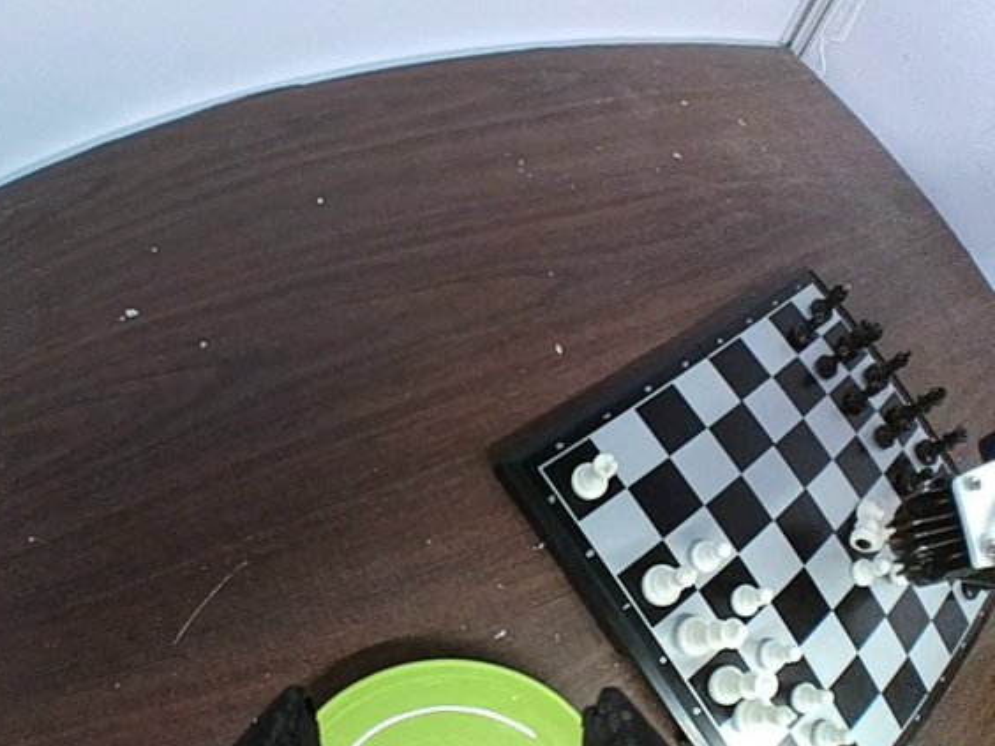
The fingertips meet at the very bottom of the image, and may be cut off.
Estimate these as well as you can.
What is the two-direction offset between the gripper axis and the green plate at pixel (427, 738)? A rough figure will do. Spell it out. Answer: left by one centimetre, down by fourteen centimetres
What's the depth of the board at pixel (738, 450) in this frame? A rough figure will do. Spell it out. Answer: thirty centimetres
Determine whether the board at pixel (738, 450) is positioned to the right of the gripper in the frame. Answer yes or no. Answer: yes
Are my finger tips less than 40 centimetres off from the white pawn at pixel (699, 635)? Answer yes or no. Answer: yes
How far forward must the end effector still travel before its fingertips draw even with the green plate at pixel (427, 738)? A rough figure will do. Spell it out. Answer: nine centimetres
